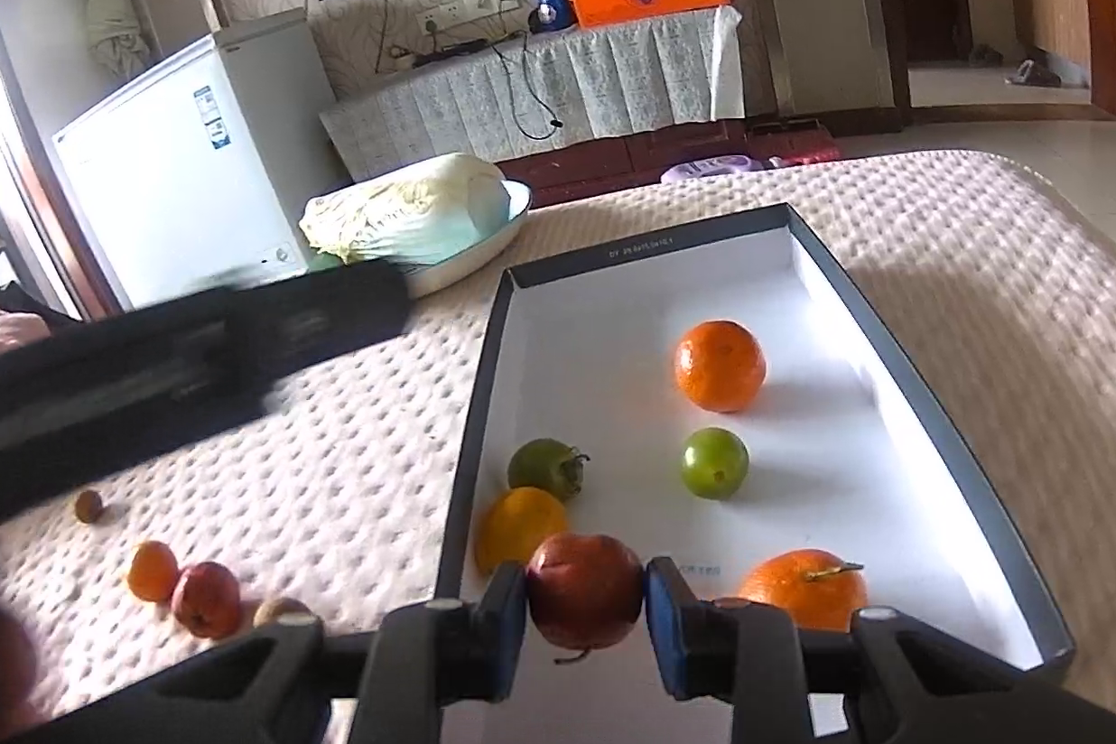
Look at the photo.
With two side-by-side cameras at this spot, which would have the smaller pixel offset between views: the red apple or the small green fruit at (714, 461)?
the small green fruit
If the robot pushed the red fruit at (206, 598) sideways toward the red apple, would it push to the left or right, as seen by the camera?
right
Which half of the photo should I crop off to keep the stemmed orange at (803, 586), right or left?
left
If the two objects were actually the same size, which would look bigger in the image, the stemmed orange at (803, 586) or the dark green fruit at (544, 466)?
the stemmed orange
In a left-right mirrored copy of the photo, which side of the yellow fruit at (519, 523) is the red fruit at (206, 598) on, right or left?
right
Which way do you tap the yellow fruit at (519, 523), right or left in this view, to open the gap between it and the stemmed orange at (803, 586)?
left
